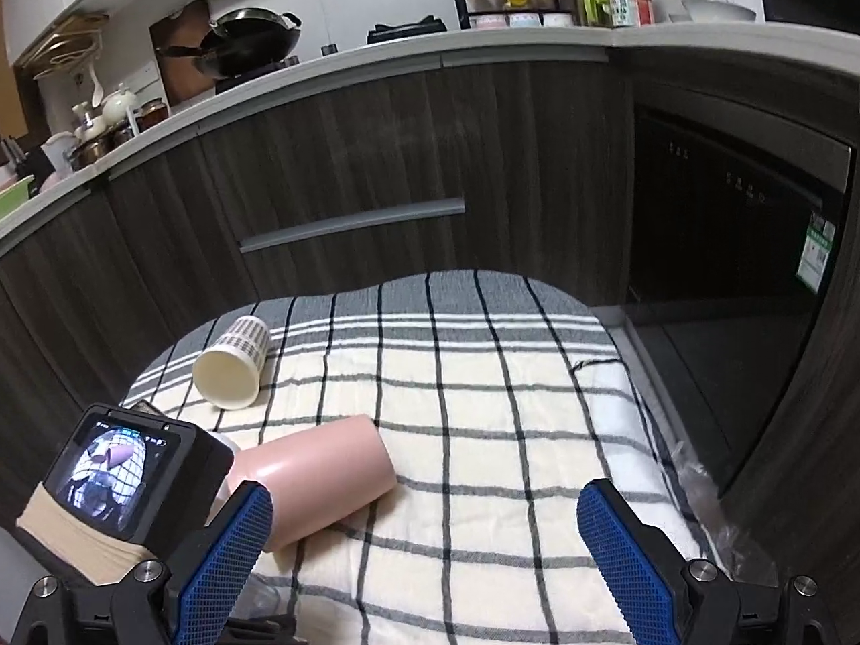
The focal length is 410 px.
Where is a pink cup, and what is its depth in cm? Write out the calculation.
Position in the image: (319, 474)
Edge pixels: (291, 434), (334, 522)
Span in the image = √((334 - 291)² + (522 - 434)²) = 98 px
True span ≈ 6.6 cm
Distance = focal length × true span / span in the image = 410 × 6.6 / 98 = 27.6 cm
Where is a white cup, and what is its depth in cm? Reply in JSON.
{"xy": [226, 374], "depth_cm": 38.2}
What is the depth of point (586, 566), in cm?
22.8
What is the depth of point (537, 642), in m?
0.20
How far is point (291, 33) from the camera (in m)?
0.82
